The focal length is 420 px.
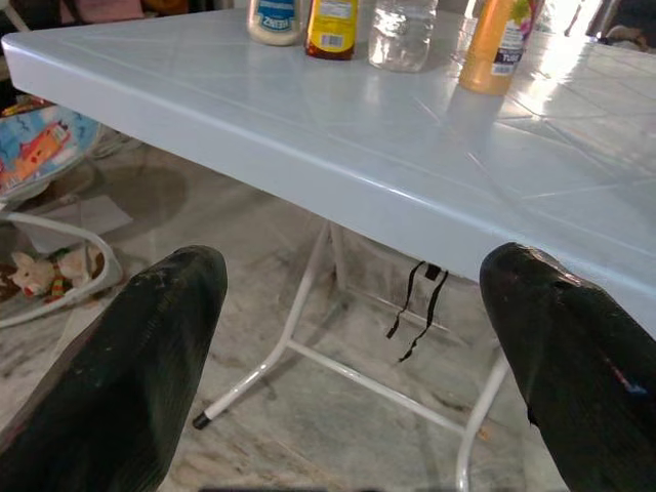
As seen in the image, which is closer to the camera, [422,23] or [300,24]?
[422,23]

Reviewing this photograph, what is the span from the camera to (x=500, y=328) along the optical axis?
0.093m

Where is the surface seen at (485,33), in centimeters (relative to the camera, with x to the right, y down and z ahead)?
(14.1, -19.8, 38.5)

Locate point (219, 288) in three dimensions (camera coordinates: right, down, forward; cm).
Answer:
(-2.6, 1.0, 9.7)

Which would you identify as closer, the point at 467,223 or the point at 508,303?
the point at 508,303

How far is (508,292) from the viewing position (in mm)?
88

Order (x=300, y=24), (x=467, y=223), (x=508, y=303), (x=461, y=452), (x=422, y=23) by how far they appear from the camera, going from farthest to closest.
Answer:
(x=461, y=452)
(x=300, y=24)
(x=422, y=23)
(x=467, y=223)
(x=508, y=303)

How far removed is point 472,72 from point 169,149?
0.293 meters

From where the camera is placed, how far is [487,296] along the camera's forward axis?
0.332ft

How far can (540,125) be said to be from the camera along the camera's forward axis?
1.185ft

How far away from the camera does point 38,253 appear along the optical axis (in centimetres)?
105.8

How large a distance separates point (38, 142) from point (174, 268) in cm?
120.6

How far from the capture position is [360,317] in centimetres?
111.0

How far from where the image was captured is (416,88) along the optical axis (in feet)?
1.303

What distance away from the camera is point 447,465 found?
839 mm

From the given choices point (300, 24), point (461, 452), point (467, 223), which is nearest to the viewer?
point (467, 223)

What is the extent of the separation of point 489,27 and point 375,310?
2.776 feet

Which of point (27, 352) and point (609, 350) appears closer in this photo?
point (609, 350)

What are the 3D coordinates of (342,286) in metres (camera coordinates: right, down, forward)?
(0.027, 0.114, 1.175)

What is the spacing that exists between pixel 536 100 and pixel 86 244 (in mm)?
1047

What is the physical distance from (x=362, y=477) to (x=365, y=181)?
0.752 m

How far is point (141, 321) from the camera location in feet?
0.209

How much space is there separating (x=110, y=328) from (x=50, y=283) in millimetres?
1173
